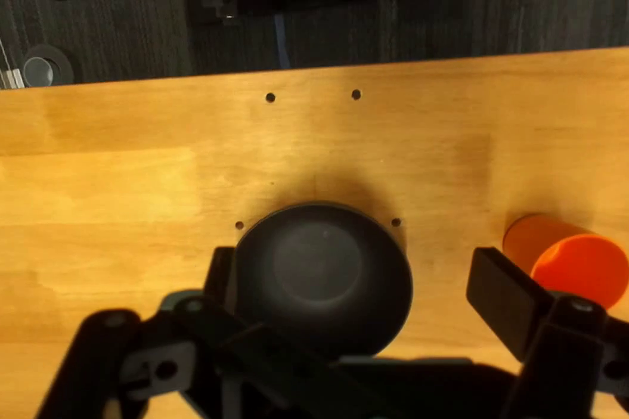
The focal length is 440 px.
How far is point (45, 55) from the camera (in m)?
1.145
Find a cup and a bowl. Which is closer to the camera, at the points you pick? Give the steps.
Cup: at (582, 268), depth ≈ 39.9 cm
Bowl: at (316, 262), depth ≈ 46.3 cm
Comparison: 39.9 < 46.3
Closer to the camera: cup
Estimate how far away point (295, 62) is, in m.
1.145
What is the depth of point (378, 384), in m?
0.088
